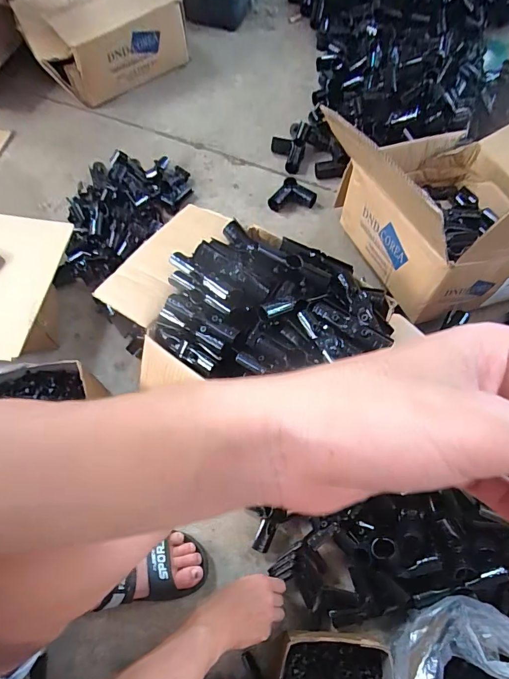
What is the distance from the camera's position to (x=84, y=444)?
0.18 meters

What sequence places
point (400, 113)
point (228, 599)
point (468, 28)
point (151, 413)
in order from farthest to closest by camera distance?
point (468, 28)
point (400, 113)
point (228, 599)
point (151, 413)

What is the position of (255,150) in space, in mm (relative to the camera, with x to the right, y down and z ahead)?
(7, -447, 1147)

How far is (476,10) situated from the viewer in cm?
132.9

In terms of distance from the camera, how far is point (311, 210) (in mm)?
989

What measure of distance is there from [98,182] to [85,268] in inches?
8.78

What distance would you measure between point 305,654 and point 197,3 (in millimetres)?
1630

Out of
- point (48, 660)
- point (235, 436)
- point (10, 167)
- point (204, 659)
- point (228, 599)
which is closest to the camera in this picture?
point (235, 436)

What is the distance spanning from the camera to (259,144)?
1.15 metres

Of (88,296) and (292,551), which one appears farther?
(88,296)

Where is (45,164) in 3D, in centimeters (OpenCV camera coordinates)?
(-50.4, -38.9, 109.4)

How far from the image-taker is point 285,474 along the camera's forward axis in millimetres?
137

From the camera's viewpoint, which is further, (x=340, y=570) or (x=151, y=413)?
(x=340, y=570)

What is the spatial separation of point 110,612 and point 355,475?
0.63 meters

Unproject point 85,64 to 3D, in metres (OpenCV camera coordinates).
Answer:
(-0.426, -0.658, 1.205)

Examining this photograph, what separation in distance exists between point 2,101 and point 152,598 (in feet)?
4.52

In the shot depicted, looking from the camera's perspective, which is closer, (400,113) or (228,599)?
(228,599)

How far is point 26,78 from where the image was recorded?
129.7cm

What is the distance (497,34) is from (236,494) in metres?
1.70

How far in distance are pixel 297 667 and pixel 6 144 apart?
4.271 ft

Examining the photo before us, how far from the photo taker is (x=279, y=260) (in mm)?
678

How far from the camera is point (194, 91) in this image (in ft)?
3.99

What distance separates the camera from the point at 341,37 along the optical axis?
125.9 centimetres
